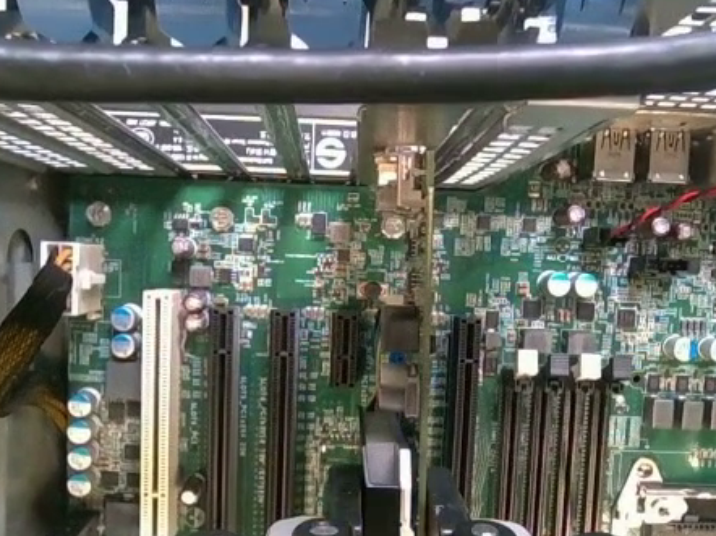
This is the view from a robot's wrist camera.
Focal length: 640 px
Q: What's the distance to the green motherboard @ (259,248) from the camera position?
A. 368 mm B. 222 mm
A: B.
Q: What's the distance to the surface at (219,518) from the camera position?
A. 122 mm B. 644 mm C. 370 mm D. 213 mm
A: D.
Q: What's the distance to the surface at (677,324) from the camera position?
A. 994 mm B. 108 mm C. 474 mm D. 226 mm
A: D.
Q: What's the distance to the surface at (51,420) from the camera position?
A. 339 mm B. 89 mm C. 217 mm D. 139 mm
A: C.
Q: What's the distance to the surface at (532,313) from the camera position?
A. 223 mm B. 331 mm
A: A.
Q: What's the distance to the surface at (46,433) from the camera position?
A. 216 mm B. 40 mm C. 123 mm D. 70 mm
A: A.
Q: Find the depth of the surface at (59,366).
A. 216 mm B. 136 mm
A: A.
